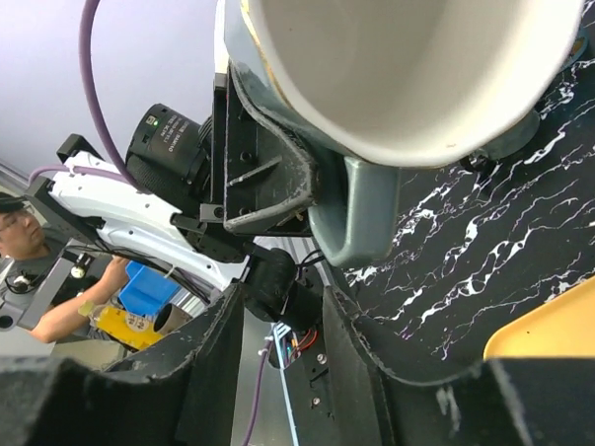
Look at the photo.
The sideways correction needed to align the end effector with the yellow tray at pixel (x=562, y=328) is 24.7 centimeters right.
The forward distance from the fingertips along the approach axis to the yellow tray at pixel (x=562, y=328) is 7.7 centimeters.
